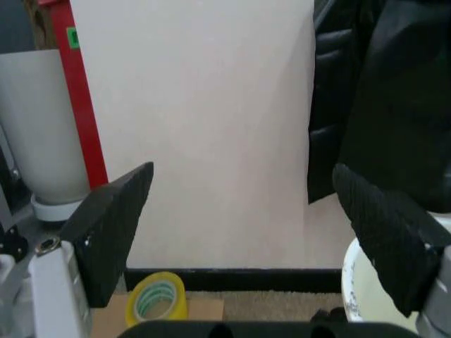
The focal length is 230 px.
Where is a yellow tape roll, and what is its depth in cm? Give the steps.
Location: (158, 286)
Edges: (127, 302), (185, 293)
Size in the image = √((185 − 127)² + (302 − 293)²) = 59 px
Physical size ≈ 12.5 cm
Depth = focal length × physical size / size in the image = 230 × 12.5 / 59 = 48.7 cm
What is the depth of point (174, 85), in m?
0.47
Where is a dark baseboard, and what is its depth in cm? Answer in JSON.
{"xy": [317, 281], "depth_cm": 54.9}
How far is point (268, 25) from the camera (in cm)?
41.8
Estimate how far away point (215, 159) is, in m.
0.50
